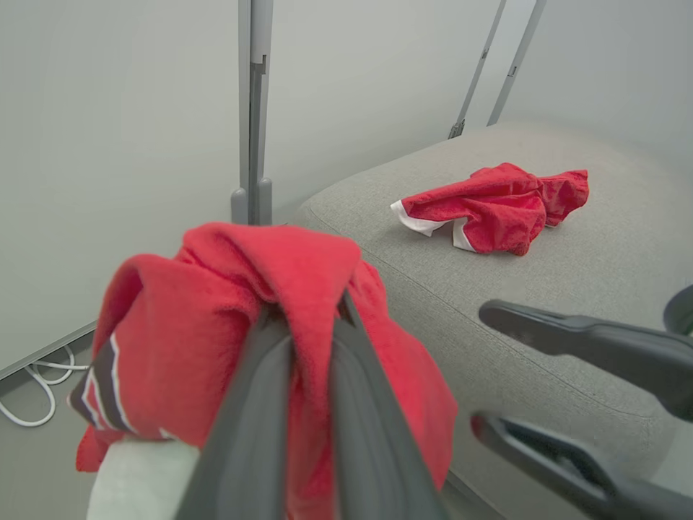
What's the distance between point <3, 428> and point <649, 450>?
(A) 5.22 m
(B) 1.58 m
(C) 0.87 m
(D) 2.87 m
(C) 0.87 m
depth from camera for point <79, 318>
(A) 0.58 m
(B) 0.36 m
(A) 0.58 m
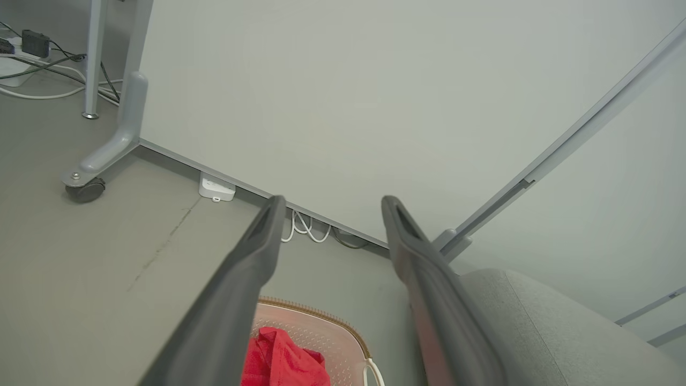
What's the distance between point <146, 28> and point <517, 55>?
(A) 0.44 m
(B) 0.25 m
(C) 1.35 m
(D) 0.77 m
(D) 0.77 m
depth from camera for point <297, 72>
(A) 0.56 m
(B) 0.16 m
(C) 0.30 m
(A) 0.56 m
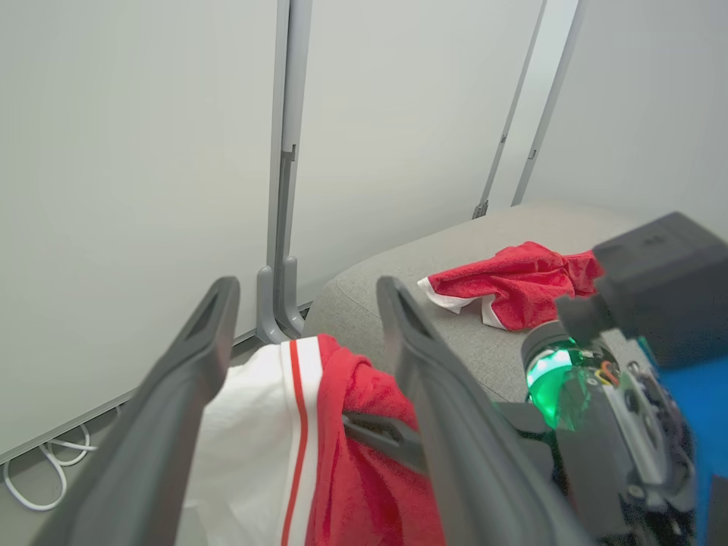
What's the distance between point <20, 246> and point <480, 90>?
(A) 4.19 m
(B) 2.31 m
(C) 0.70 m
(D) 1.27 m
(D) 1.27 m
depth from camera for point <163, 396>
(A) 0.07 m
(B) 0.04 m
(C) 0.11 m
(D) 0.18 m
(A) 0.07 m
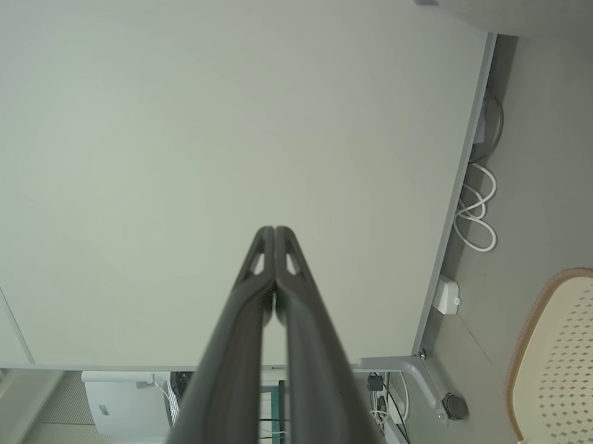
What's the distance between point <434, 162> and point <50, 399>?
(A) 3.31 m
(B) 6.13 m
(C) 11.36 m
(A) 3.31 m
depth from camera for point <84, 167>
(A) 0.61 m
(B) 1.15 m
(C) 0.32 m
(D) 2.15 m
(A) 0.61 m
